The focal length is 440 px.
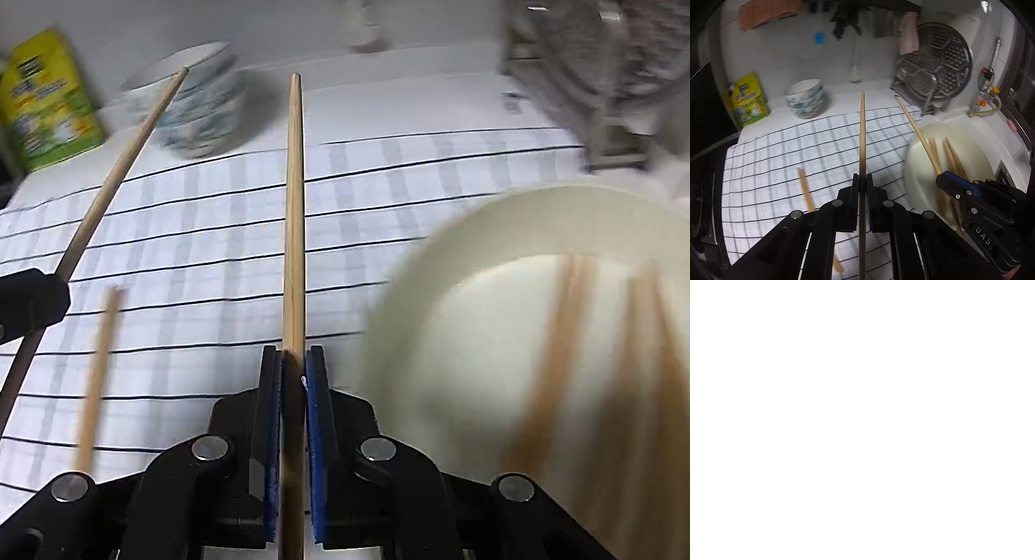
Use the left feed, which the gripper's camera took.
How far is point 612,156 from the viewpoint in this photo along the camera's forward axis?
36.0 cm

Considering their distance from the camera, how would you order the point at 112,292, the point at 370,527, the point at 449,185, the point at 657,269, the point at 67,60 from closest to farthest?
1. the point at 370,527
2. the point at 657,269
3. the point at 112,292
4. the point at 449,185
5. the point at 67,60

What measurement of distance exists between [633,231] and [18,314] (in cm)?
33.8

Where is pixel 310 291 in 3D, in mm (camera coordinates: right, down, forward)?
(-24, 9, 320)

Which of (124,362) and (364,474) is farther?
(124,362)

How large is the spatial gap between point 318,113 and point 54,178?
1.140ft

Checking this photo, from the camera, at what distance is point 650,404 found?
21.2 centimetres

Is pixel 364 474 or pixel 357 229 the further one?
pixel 357 229

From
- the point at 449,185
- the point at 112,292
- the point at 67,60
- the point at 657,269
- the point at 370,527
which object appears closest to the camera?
the point at 370,527

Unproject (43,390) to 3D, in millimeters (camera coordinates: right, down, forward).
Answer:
(-230, 90, 279)

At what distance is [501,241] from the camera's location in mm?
272

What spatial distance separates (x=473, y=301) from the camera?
27.3cm

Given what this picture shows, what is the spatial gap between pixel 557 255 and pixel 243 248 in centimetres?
24.1

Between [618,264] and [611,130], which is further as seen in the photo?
[611,130]

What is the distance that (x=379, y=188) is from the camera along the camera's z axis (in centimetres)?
37.8

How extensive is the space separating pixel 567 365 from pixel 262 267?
0.230 m

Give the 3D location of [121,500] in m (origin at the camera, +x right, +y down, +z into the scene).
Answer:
(-0.038, 0.040, 0.064)

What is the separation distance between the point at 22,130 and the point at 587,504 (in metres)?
0.695

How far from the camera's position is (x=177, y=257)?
0.353 metres

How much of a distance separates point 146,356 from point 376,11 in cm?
44.1

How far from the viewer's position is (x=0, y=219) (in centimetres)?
40.8

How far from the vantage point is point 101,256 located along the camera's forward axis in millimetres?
363

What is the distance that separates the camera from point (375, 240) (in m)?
0.345
